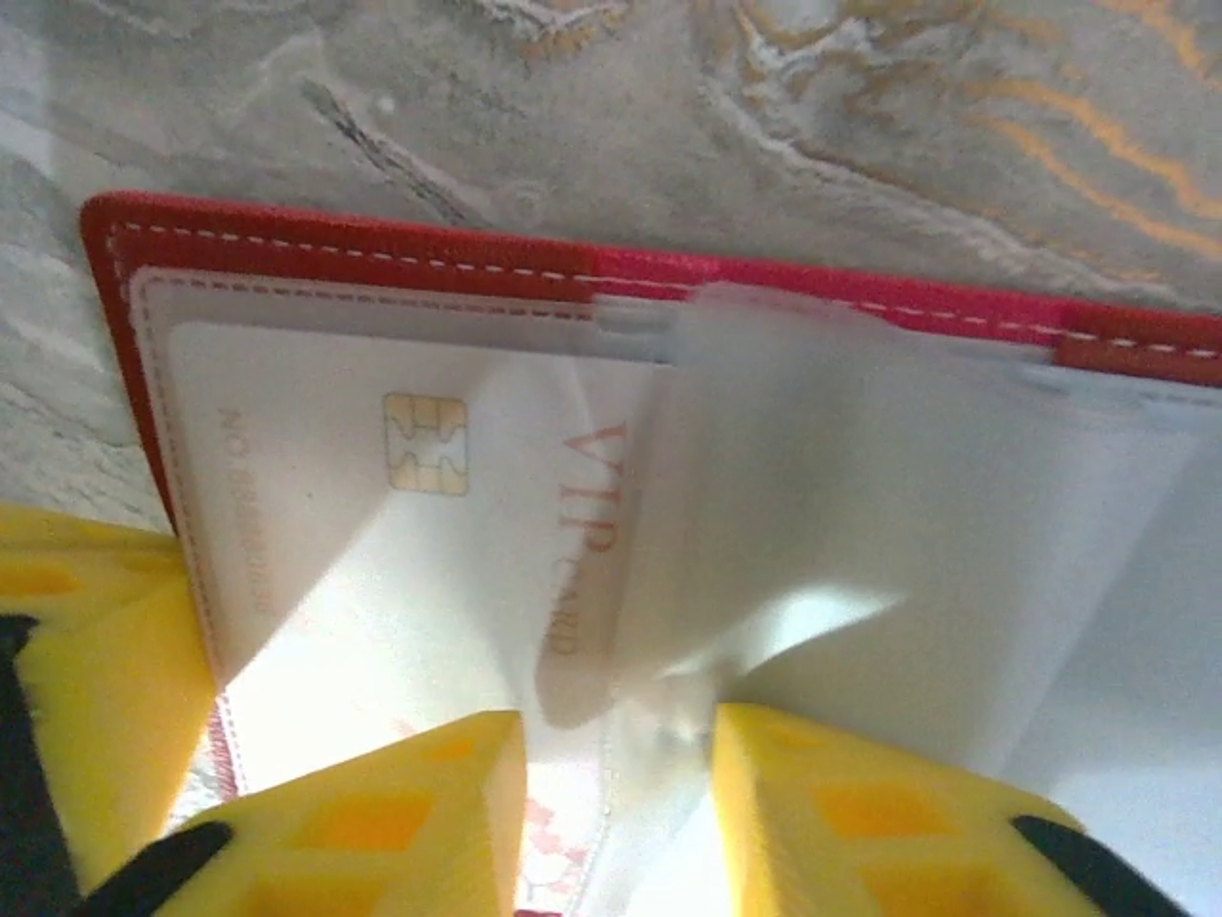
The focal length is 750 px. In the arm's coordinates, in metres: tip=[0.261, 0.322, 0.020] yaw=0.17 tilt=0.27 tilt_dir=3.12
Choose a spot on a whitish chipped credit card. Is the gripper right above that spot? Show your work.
Whitish chipped credit card: at (422, 497)
Spot straight below the gripper: (622, 741)
Error right in the picture ~ -0.022 m
Error up in the picture ~ 0.033 m
Picture right, in the arm's axes = (cos(yaw), sin(yaw)) = (cos(0.17), sin(0.17)) = (0.986, 0.169)
Picture up, in the arm's axes = (-sin(yaw), cos(yaw)) = (-0.169, 0.986)
Move = error right * picture right + error up * picture up = -0.022 * (0.986, 0.169) + 0.033 * (-0.169, 0.986) = (-0.027, 0.029) m
Goal = tip + move = (0.261, 0.322) + (-0.027, 0.029) = (0.234, 0.351) m
Length of the move = sqrt((-0.027)**2 + 0.029**2) = 0.040 m
Lined up (within 0.02 m)? 0.040 >= 0.02, so no
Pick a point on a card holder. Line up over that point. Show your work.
Card holder: at (344, 247)
Spot straight below the gripper: (622, 741)
Error right in the picture ~ -0.026 m
Error up in the picture ~ 0.060 m
Picture right, in the arm's axes = (cos(yaw), sin(yaw)) = (cos(0.17), sin(0.17)) = (0.986, 0.169)
Picture up, in the arm's axes = (-sin(yaw), cos(yaw)) = (-0.169, 0.986)
Move = error right * picture right + error up * picture up = -0.026 * (0.986, 0.169) + 0.060 * (-0.169, 0.986) = (-0.036, 0.055) m
Goal = tip + move = (0.261, 0.322) + (-0.036, 0.055) = (0.225, 0.377) m
Length of the move = sqrt((-0.036)**2 + 0.055**2) = 0.066 m
Lined up before moving (within 0.02 m)? 0.066 >= 0.02, so no
